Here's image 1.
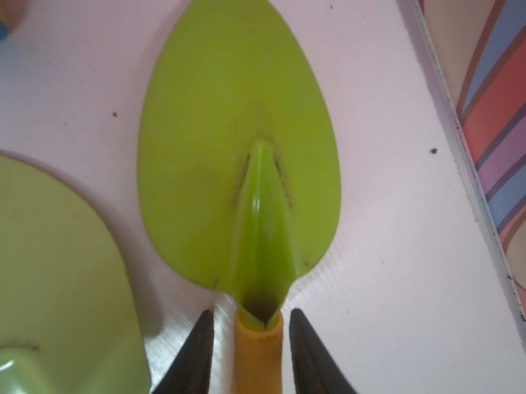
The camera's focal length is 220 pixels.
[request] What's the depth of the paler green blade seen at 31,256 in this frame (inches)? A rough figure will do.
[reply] 3
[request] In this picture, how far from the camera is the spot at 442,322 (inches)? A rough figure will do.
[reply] 6
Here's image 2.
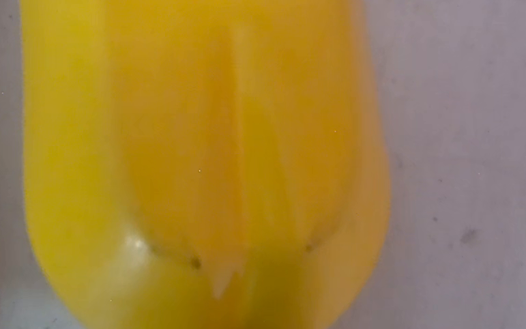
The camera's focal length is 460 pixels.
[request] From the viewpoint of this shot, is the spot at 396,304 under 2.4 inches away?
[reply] No
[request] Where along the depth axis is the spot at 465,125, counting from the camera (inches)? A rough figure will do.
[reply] 4
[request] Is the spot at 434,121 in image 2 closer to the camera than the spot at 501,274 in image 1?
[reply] Yes
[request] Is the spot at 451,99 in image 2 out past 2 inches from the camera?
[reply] Yes
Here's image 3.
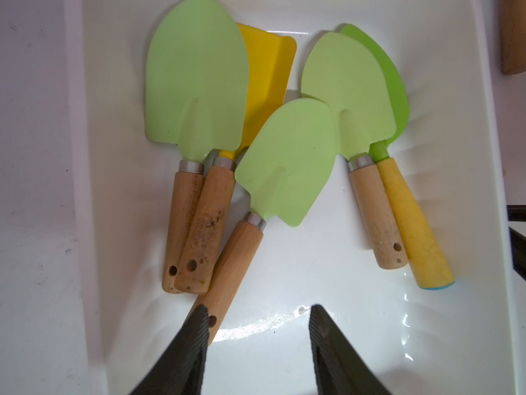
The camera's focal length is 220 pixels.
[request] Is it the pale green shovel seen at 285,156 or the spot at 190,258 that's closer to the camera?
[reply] spot at 190,258
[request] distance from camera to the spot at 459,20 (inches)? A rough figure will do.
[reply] 6
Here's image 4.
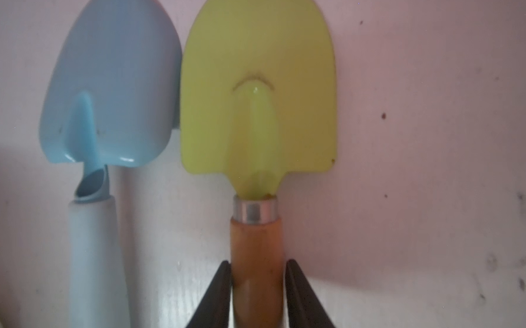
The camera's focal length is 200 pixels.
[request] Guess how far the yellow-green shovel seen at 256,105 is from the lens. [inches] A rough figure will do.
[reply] 3
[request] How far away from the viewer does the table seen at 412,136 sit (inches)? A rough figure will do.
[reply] 4
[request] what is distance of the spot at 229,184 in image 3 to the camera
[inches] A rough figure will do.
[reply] 6
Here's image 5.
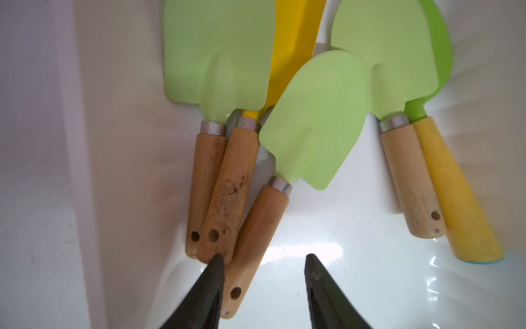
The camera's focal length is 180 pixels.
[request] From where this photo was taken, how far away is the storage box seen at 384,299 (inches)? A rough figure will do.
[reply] 6
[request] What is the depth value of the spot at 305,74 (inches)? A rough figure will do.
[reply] 5
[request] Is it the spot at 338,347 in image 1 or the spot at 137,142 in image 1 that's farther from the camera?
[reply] spot at 338,347 in image 1
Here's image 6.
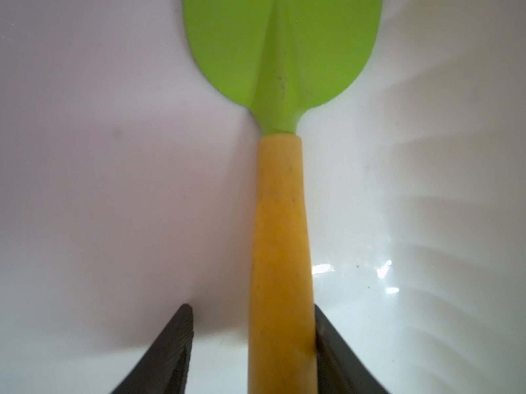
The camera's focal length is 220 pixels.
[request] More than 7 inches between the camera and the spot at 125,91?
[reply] No
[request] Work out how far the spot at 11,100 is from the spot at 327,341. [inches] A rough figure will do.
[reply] 5
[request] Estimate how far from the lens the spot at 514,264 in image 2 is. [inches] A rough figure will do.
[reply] 4
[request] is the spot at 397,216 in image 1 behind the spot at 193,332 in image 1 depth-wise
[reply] Yes
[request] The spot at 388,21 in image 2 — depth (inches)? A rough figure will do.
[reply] 4
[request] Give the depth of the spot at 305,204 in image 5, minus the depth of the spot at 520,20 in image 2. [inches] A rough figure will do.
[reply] 2
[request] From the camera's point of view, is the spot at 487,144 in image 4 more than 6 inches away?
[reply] No
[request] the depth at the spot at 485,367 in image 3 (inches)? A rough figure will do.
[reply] 6
